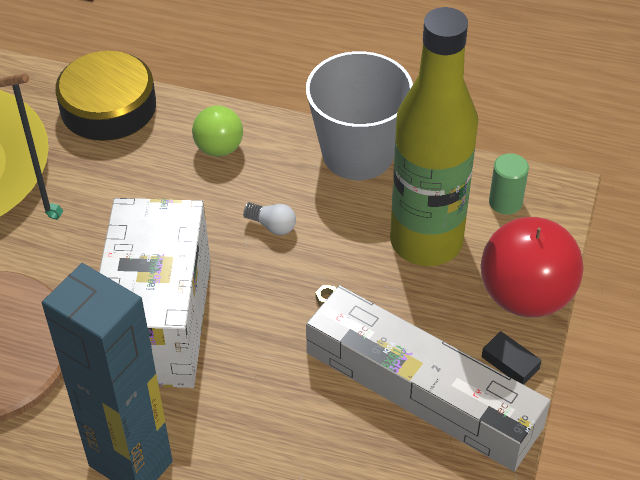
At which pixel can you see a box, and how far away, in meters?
(109, 375), 0.791 meters

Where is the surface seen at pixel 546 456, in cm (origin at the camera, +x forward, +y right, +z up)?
(179.3, 31.2, -29.8)

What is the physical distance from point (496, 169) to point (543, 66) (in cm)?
128.7

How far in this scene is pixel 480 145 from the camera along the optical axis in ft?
7.11

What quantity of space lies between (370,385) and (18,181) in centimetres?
35.2

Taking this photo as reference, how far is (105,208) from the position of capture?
1.08 meters

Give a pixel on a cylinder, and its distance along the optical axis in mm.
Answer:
(508, 183), 1046 mm

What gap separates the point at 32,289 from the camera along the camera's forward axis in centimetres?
101.4

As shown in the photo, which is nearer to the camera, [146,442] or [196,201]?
[146,442]

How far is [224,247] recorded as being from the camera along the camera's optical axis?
105.7 centimetres

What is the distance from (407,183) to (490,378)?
16.0cm

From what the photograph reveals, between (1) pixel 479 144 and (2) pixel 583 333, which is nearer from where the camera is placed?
(2) pixel 583 333

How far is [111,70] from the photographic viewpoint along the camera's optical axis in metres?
1.14

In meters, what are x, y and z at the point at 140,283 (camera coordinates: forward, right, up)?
(0.937, -0.129, -0.031)

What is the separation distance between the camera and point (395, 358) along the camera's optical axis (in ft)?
3.08

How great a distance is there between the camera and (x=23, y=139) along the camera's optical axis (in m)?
1.12

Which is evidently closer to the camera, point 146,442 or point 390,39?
point 146,442

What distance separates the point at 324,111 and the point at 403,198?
5.79 inches

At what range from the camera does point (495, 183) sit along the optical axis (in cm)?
105.6
